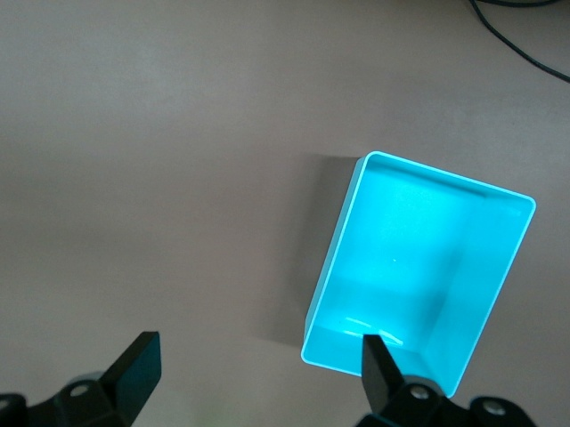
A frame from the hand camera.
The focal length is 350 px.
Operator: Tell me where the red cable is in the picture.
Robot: The cable is black, not red, and it is in the top right corner.
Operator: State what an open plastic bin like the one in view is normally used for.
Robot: Holding or storing small items
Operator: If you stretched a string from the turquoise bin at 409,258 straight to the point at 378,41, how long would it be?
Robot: ~34.7 centimetres
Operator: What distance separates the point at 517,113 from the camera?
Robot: It's roughly 53.2 centimetres from the lens.
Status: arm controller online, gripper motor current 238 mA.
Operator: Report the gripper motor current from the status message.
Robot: 238 mA
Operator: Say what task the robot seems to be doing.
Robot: Possibly reaching for a container
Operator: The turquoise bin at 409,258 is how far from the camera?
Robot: Close to 57.9 centimetres.
